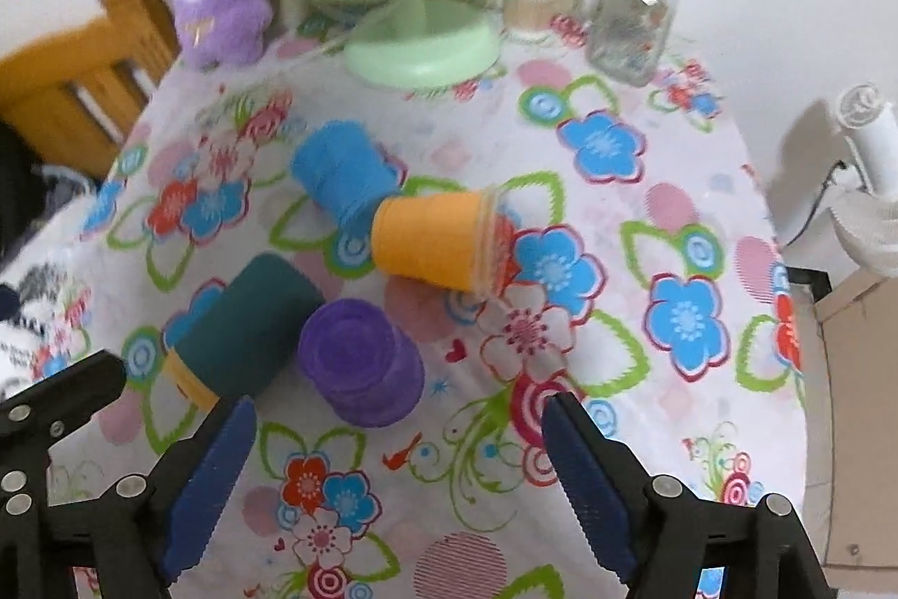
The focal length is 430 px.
Estimate the distance from the camera to the blue cup at pixel (341, 179). No need to be exact.
30 cm
Does the orange cup at pixel (436, 242) measure wider than 3 cm across? Answer yes or no.
yes
Say the depth of the orange cup at pixel (436, 242). No need to be exact.
26 cm
